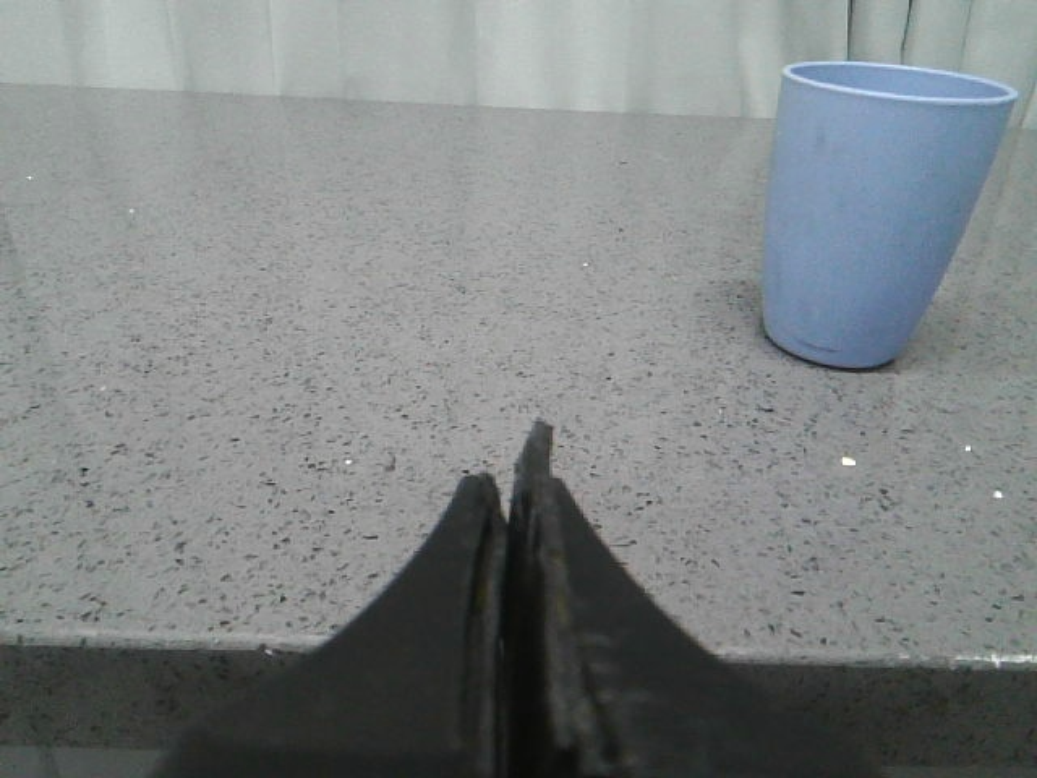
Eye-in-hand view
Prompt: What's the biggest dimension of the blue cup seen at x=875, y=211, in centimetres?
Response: 12.0

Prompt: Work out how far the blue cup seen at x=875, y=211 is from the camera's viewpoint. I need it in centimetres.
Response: 27.6

